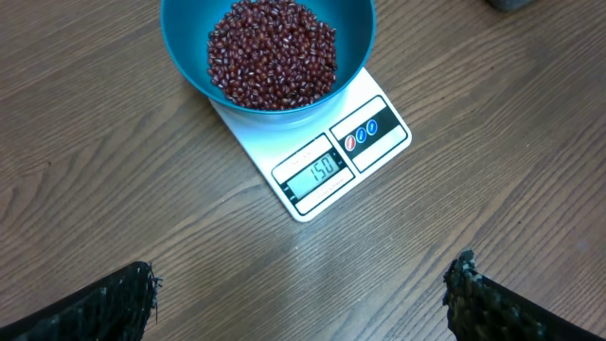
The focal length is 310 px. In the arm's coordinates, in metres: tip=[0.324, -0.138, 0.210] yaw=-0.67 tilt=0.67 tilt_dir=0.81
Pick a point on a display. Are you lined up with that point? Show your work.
Display: pixel (318, 171)
Going straight down, the gripper lands at: (286, 250)
Offset right in the image: about 0.029 m
Offset up in the image: about 0.076 m
Image right, in the arm's axes = (cos(yaw), sin(yaw)) = (cos(-0.67), sin(-0.67)) = (0.784, -0.621)
Image up, in the arm's axes = (-sin(yaw), cos(yaw)) = (0.621, 0.784)
Move = offset right * image right + offset up * image up = 0.029 * (0.784, -0.621) + 0.076 * (0.621, 0.784) = (0.070, 0.042) m
Goal = tip + move = (0.324, -0.138) + (0.070, 0.042) = (0.394, -0.096) m
Distance to move = sqrt(0.070^2 + 0.042^2) = 0.082 m
Lined up (within 0.02 m)? 0.082 >= 0.02, so no
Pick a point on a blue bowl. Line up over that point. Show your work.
Blue bowl: pixel (190, 17)
Going straight down, the gripper lands at: (286, 250)
Offset right in the image: about -0.088 m
Offset up in the image: about 0.195 m
Image right, in the arm's axes = (cos(yaw), sin(yaw)) = (cos(-0.67), sin(-0.67)) = (0.784, -0.621)
Image up, in the arm's axes = (-sin(yaw), cos(yaw)) = (0.621, 0.784)
Move = offset right * image right + offset up * image up = -0.088 * (0.784, -0.621) + 0.195 * (0.621, 0.784) = (0.052, 0.208) m
Goal = tip + move = (0.324, -0.138) + (0.052, 0.208) = (0.376, 0.070) m
Distance to move = sqrt(0.052^2 + 0.208^2) = 0.214 m
Already lined up (within 0.02 m)? 0.214 >= 0.02, so no
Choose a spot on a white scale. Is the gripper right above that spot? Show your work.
White scale: pixel (316, 150)
Going straight down, the gripper lands at: (286, 250)
Offset right in the image: about 0.027 m
Offset up in the image: about 0.097 m
Image right, in the arm's axes = (cos(yaw), sin(yaw)) = (cos(-0.67), sin(-0.67)) = (0.784, -0.621)
Image up, in the arm's axes = (-sin(yaw), cos(yaw)) = (0.621, 0.784)
Move = offset right * image right + offset up * image up = 0.027 * (0.784, -0.621) + 0.097 * (0.621, 0.784) = (0.081, 0.059) m
Goal = tip + move = (0.324, -0.138) + (0.081, 0.059) = (0.405, -0.079) m
Distance to move = sqrt(0.081^2 + 0.059^2) = 0.100 m
Lined up (within 0.02 m)? 0.100 >= 0.02, so no
